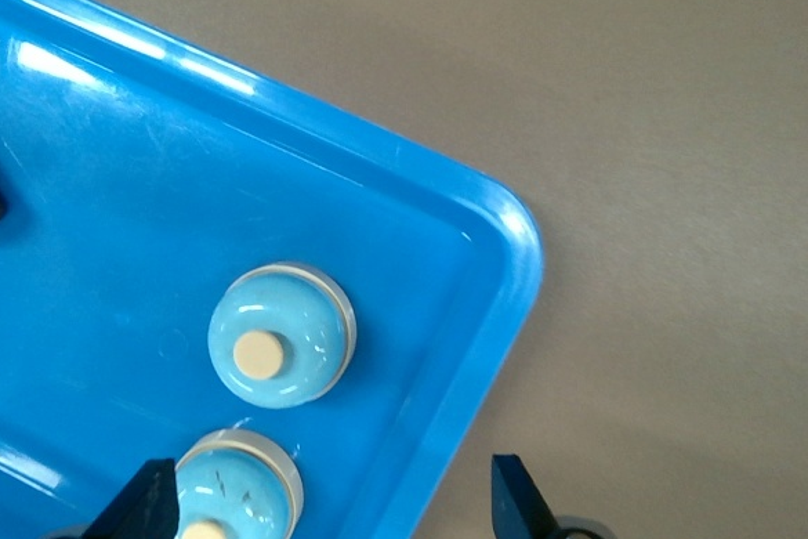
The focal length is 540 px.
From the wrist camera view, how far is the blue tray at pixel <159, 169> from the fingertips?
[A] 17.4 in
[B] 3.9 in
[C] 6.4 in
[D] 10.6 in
[C]
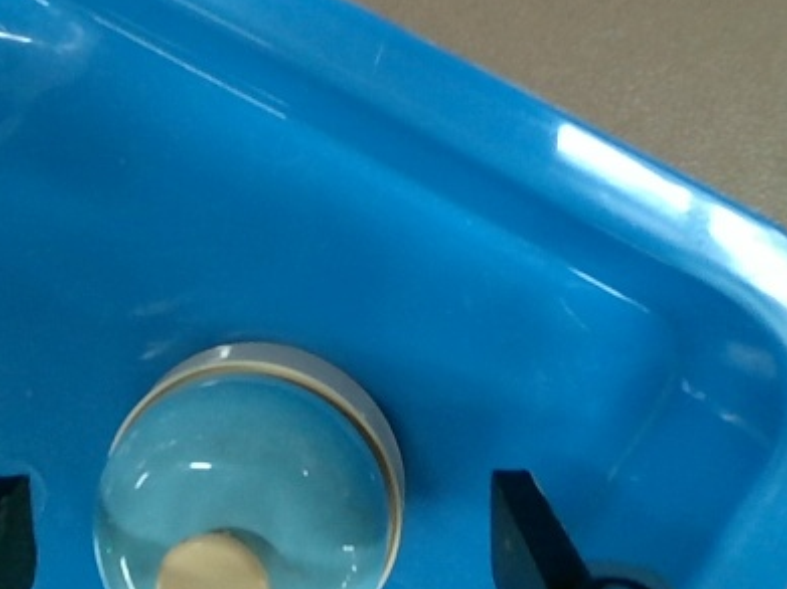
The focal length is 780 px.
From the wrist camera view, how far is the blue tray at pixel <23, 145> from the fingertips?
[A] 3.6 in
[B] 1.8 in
[A]
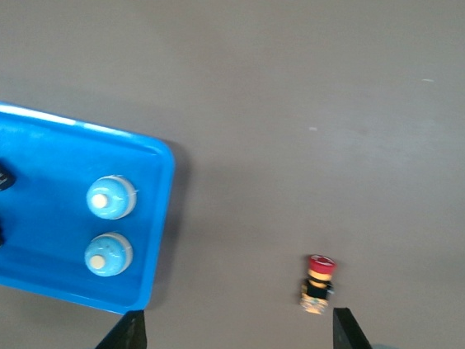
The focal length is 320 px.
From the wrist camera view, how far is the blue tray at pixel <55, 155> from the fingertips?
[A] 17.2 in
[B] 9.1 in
[A]
